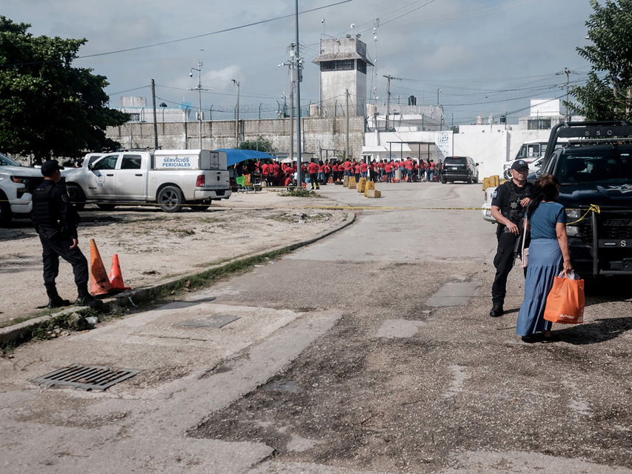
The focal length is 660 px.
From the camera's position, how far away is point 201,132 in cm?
6544

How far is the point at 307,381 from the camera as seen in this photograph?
5.33 meters

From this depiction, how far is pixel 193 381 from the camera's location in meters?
5.46

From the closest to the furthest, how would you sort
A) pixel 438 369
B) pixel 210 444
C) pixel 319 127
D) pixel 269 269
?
pixel 210 444
pixel 438 369
pixel 269 269
pixel 319 127

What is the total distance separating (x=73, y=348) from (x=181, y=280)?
2945 mm

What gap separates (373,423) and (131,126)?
6761 cm

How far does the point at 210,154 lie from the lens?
21216mm

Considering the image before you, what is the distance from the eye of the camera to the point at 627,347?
602cm

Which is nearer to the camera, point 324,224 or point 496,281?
point 496,281

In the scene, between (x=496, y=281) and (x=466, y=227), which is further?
(x=466, y=227)

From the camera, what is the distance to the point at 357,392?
16.5ft

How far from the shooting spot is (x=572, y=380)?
5154 millimetres

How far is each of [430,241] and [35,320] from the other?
896 cm

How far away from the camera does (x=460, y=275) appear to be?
401 inches

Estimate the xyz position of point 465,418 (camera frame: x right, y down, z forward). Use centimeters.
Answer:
(101, 122, 442)

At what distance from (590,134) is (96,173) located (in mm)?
15347

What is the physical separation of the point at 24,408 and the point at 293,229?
11732 mm

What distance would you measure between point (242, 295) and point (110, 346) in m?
2.57

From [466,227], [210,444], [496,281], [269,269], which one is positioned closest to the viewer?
[210,444]

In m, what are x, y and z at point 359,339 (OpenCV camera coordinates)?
(0.43, 1.02, 6.53)

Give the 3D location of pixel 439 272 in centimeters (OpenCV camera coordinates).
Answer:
(196, 56, 1045)

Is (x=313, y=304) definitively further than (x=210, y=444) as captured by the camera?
Yes

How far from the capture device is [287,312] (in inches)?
309
